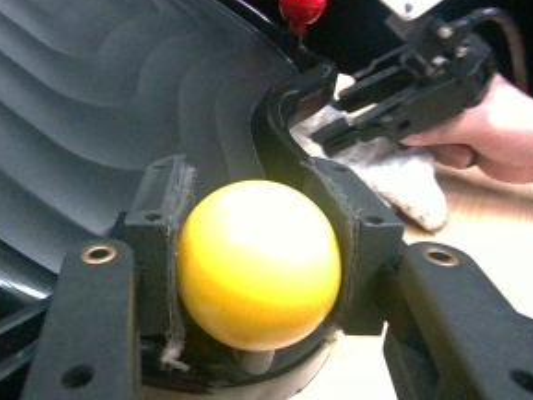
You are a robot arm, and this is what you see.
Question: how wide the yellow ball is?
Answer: 3.3 cm

